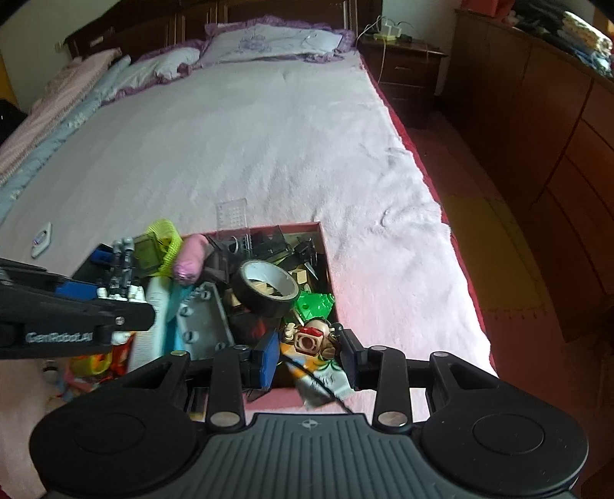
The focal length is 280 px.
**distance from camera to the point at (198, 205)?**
Estimated at 0.452 m.

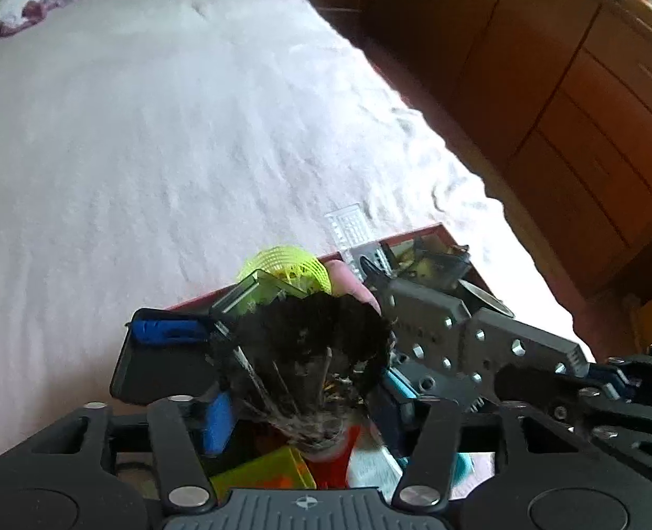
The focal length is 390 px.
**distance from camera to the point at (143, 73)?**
Estimated at 0.578 m.

